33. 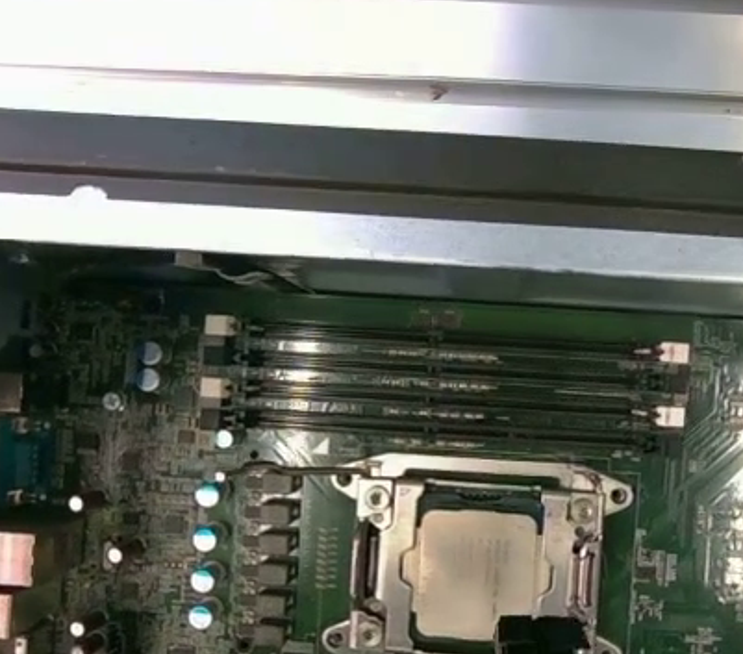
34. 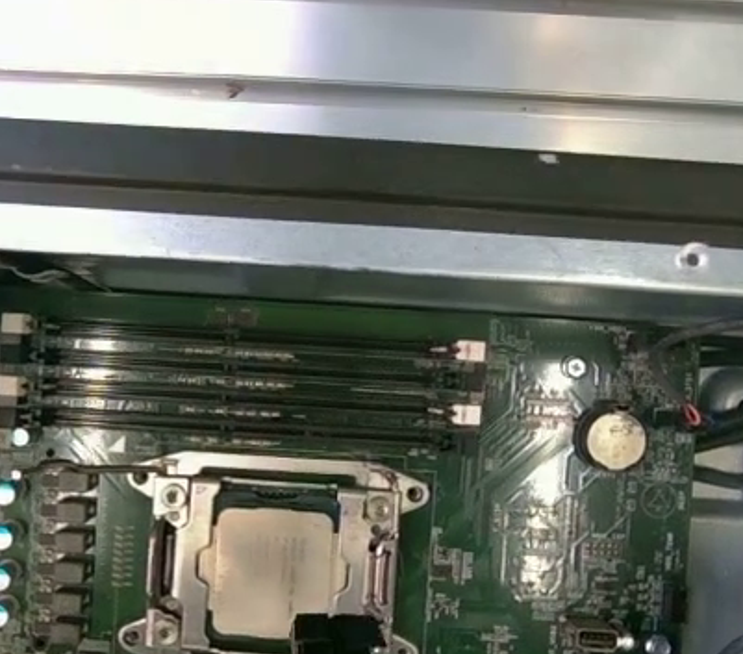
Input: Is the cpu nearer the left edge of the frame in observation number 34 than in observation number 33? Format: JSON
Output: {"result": "yes"}
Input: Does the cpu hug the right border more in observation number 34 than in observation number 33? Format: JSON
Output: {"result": "no"}
